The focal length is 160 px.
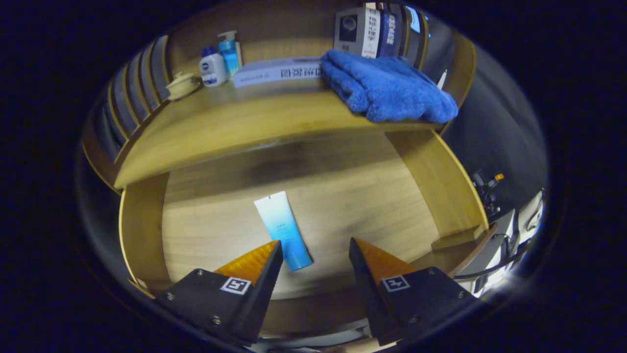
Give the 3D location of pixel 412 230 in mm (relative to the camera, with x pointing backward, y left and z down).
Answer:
(-210, -148, 84)

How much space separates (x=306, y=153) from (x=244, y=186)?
12.2 centimetres

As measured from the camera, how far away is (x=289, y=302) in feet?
0.495

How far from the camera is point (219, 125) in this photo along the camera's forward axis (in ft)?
0.476

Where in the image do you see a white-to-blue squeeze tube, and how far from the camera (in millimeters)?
(283, 227), 195 millimeters

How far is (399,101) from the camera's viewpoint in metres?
0.125

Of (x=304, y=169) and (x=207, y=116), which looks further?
(x=304, y=169)

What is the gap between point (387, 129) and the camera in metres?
0.159

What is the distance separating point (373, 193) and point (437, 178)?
0.111m

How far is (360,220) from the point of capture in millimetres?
217

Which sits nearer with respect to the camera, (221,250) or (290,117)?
(290,117)

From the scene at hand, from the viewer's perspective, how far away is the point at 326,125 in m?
0.146

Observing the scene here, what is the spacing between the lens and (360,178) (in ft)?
0.827

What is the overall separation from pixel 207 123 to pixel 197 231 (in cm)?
18.4

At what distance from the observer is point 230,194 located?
0.741 feet

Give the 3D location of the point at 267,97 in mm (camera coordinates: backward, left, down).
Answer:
(-180, 68, -133)

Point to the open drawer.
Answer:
[142, 230]

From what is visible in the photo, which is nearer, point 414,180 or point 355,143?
point 414,180

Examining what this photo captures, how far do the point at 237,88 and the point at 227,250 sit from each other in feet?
0.977
